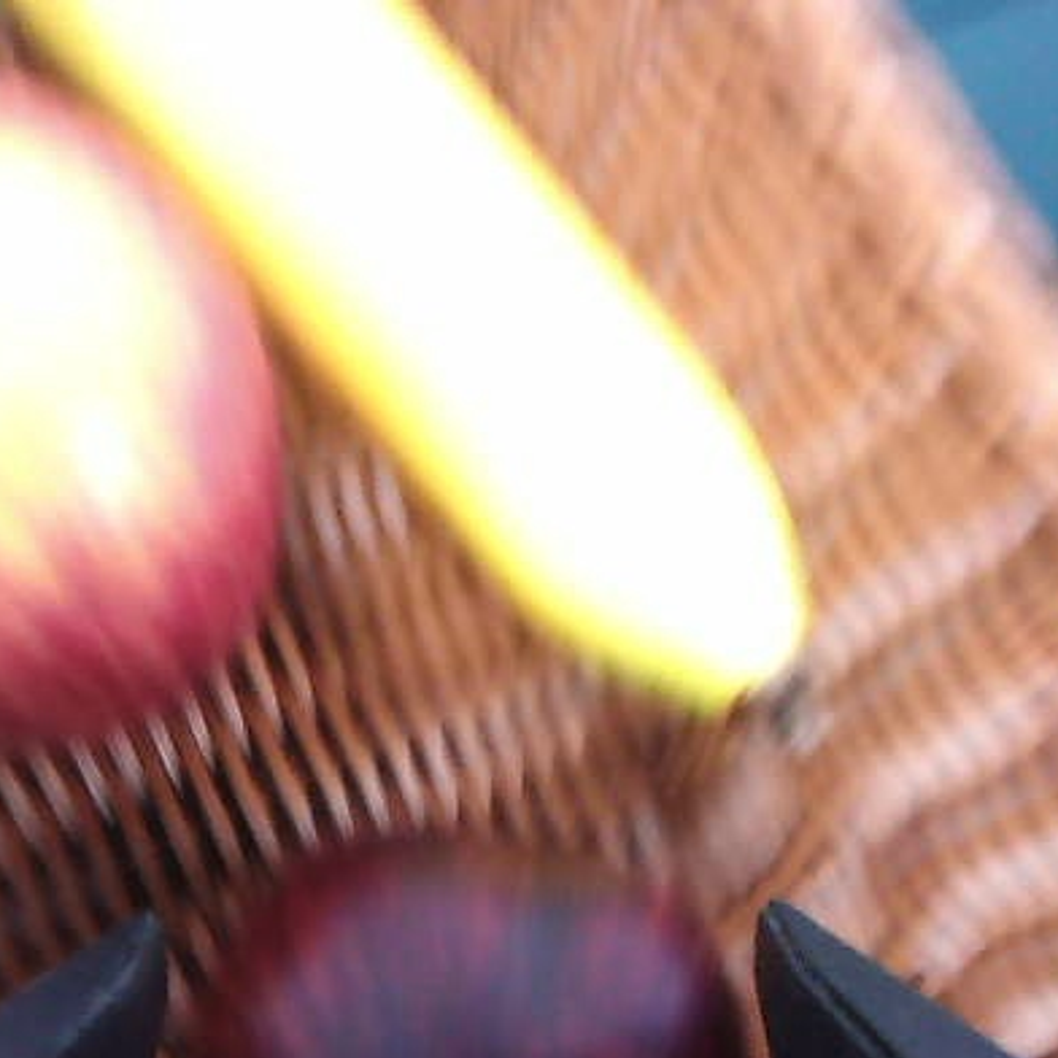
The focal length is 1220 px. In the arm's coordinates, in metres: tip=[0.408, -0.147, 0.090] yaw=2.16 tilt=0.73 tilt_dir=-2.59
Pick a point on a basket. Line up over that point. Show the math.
Basket: at (1024, 770)
Going straight down, the gripper lands at: (475, 944)
Gap right in the picture ≈ 0.069 m
Gap up in the picture ≈ 0.025 m
Picture right, in the arm's axes = (cos(yaw), sin(yaw)) = (cos(2.16), sin(2.16)) = (-0.556, 0.831)
Picture up, in the arm's axes = (-sin(yaw), cos(yaw)) = (-0.831, -0.556)
Move = gap right * picture right + gap up * picture up = 0.069 * (-0.556, 0.831) + 0.025 * (-0.831, -0.556) = (-0.059, 0.043) m
New position = tip + move = (0.408, -0.147) + (-0.059, 0.043) = (0.349, -0.104) m
Length of the move = sqrt((-0.059)^2 + 0.043^2) = 0.073 m
Already lined up (within 0.02 m)? 0.073 >= 0.02, so no
